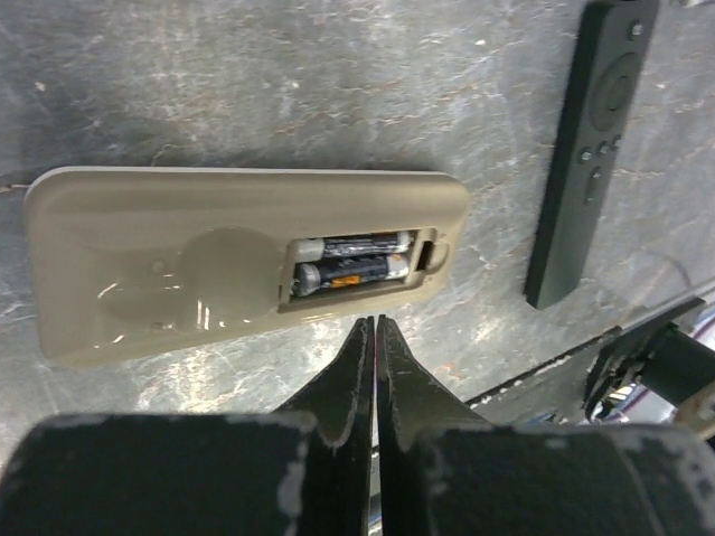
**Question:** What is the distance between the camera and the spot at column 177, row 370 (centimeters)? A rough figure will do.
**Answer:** 16 centimeters from the camera.

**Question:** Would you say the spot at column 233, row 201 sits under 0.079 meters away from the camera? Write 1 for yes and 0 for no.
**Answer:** 0

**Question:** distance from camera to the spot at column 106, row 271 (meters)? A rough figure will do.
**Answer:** Depth: 0.11 meters.

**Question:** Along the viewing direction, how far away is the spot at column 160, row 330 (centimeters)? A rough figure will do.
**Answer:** It's 13 centimeters away.

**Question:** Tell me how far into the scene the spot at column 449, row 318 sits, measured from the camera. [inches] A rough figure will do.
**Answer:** Looks like 9 inches.

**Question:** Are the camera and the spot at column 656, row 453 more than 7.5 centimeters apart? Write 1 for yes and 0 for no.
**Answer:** 0

